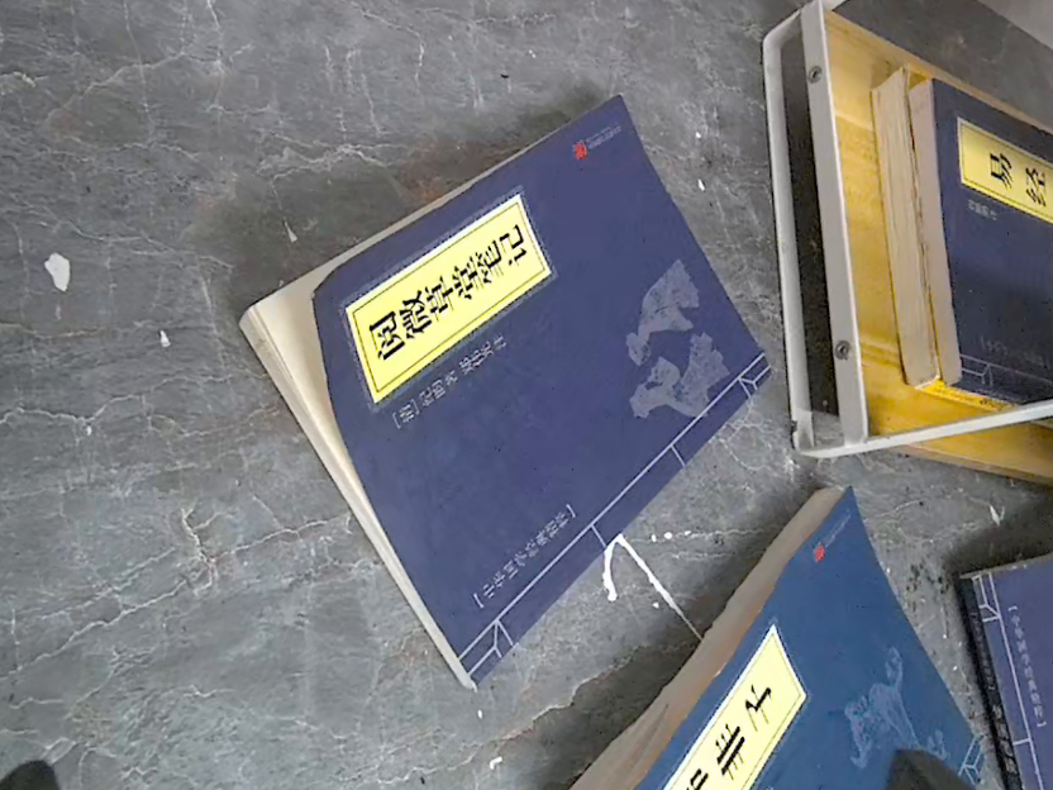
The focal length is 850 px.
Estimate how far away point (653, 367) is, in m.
0.333
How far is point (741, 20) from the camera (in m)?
0.436
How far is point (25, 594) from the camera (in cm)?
22.1
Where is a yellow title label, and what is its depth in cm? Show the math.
Pixel: (442, 298)
Edge pixels: (419, 258), (471, 333)
Size in pixels = sqrt((471 - 419)^2 + (333 - 258)^2) = 91 px
True size ≈ 3.0 cm
Distance = focal length * true size / size in pixels = 850 * 3.0 / 91 = 28.0 cm
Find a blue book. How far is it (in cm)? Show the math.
Pixel: (518, 356)
Edge pixels: (428, 207), (617, 534)
Size in pixels = sqrt((617 - 428)^2 + (534 - 207)^2) = 378 px
True size ≈ 12.7 cm
Distance = focal length * true size / size in pixels = 850 * 12.7 / 378 = 28.6 cm
